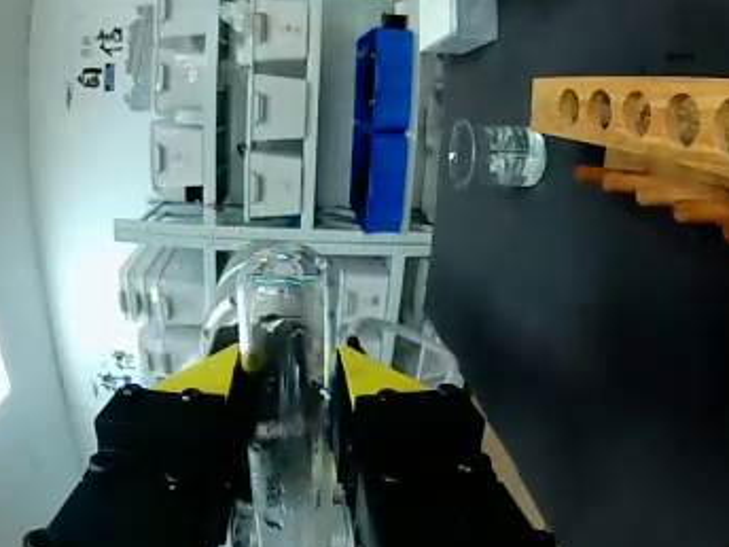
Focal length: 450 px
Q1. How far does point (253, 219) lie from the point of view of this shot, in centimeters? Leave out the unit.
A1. 192.7

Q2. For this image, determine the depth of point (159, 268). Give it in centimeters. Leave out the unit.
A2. 197.1

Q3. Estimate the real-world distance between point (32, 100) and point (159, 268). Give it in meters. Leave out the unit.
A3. 1.348

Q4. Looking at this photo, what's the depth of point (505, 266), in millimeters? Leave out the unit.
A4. 497

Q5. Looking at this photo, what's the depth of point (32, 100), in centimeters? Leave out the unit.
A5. 193.8

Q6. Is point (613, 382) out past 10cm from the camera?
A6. yep

